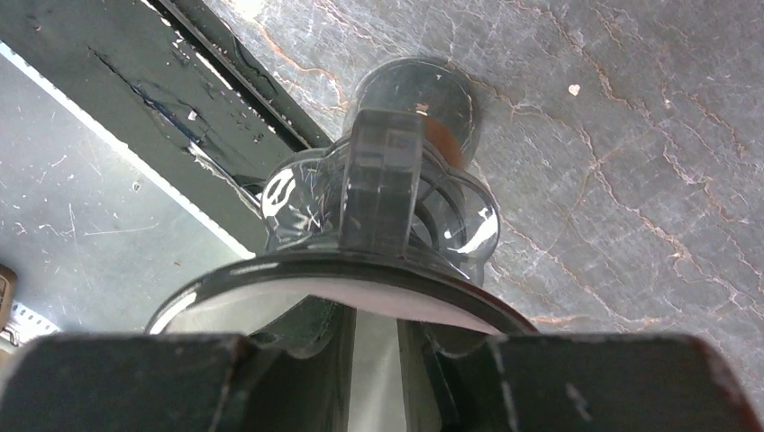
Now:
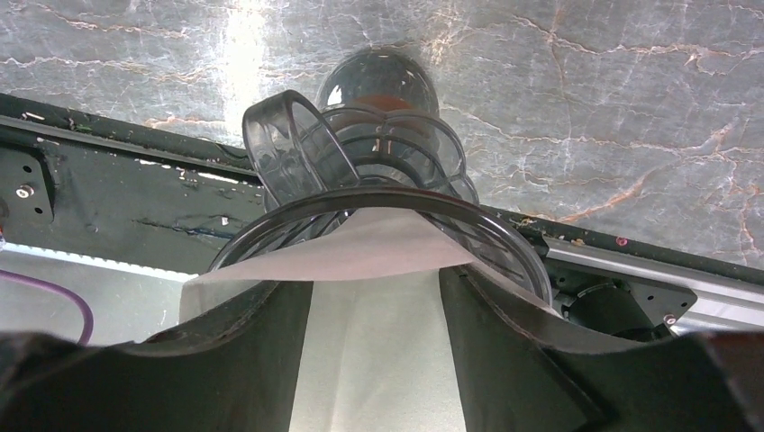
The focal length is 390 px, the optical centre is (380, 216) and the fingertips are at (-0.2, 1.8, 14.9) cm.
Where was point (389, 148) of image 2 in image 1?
[428, 195]
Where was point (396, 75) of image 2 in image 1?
[458, 102]
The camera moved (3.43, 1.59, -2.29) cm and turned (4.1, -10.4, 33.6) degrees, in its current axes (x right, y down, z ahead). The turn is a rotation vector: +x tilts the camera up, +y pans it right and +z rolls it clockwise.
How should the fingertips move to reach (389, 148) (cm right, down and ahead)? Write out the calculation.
Same point in image 1: (428, 195)
Lens distortion: small
Without the rotation = (428, 195) rotated by (-4.1, 10.4, -33.6) degrees = (485, 177)
Disparity in x = 485 - 389 = 96 px
Pixels from centre = 485 - 380 = 105 px
Depth = (focal length · move right - pixels from centre · move ahead) / disparity = (390 · 3.43 - 105 · (-2.29)) / 96 = (1337.7 - (-240.45)) / 96 = 1578.15 / 96 = 16.4 cm
Right of the camera = (x - centre x) · depth / focal length = (389 - 380) · 16.4 / 390 = 0.4 cm
Down from the camera = (y - centre y) · depth / focal length = (148 - 216) · 16.4 / 390 = -2.9 cm
Offset = (right, down, depth) - fingertips = (0.4, -2.9, 16.4) - (-0.2, 1.8, 14.9) = (0.6, -4.7, 1.5) cm
Between the fingers? no
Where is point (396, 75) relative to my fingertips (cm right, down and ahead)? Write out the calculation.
Same point in image 1: (458, 102)
Lens distortion: small
Without the rotation = (458, 102) rotated by (-4.1, 10.4, -33.6) degrees = (457, 82)
Disparity in x = 457 - 396 = 61 px
Pixels from centre = 457 - 380 = 77 px
Depth = (focal length · move right - pixels from centre · move ahead) / disparity = (390 · 3.43 - 77 · (-2.29)) / 61 = (1337.7 - (-176.33)) / 61 = 1514.03 / 61 = 24.8 cm
Right of the camera = (x - centre x) · depth / focal length = (396 - 380) · 24.8 / 390 = 1.0 cm
Down from the camera = (y - centre y) · depth / focal length = (75 - 216) · 24.8 / 390 = -9.0 cm
Offset = (right, down, depth) - fingertips = (1.0, -9.0, 24.8) - (-0.2, 1.8, 14.9) = (1.2, -10.8, 9.9) cm
Between the fingers? no
